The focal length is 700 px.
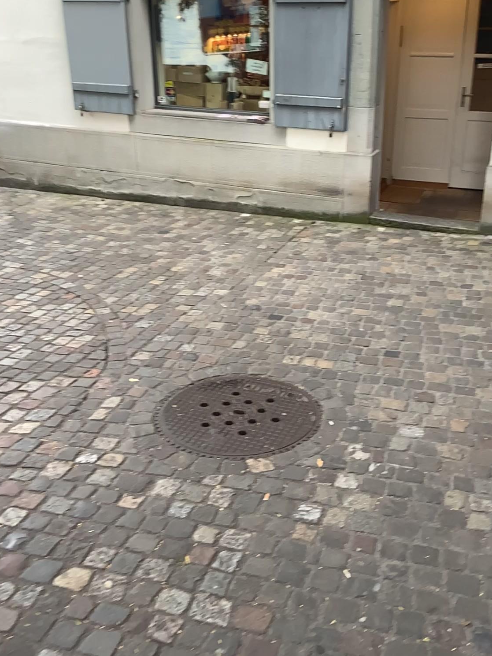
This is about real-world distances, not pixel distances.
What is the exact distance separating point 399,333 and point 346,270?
112cm

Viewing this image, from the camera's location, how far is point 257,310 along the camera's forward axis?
426cm

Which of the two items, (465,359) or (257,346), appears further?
(257,346)

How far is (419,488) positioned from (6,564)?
1.42 metres

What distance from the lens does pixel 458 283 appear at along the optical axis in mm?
4521

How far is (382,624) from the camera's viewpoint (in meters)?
1.98

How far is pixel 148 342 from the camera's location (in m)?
3.89

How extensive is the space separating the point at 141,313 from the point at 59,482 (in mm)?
1738

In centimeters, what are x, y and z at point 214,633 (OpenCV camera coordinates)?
(-9, 83, 198)

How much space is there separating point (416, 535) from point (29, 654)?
121cm

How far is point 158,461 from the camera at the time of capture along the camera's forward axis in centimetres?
280

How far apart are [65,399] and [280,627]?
171 centimetres

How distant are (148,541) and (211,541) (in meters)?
0.21

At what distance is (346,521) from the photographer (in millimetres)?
2407

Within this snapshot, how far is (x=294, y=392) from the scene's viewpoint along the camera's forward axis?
3302 mm

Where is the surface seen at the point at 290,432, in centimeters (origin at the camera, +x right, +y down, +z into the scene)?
(19, 44, 298)

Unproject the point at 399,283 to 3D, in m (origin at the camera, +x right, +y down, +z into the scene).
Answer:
(1.01, -0.29, 4.57)

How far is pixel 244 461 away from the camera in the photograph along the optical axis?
109 inches

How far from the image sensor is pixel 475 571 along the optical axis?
215cm
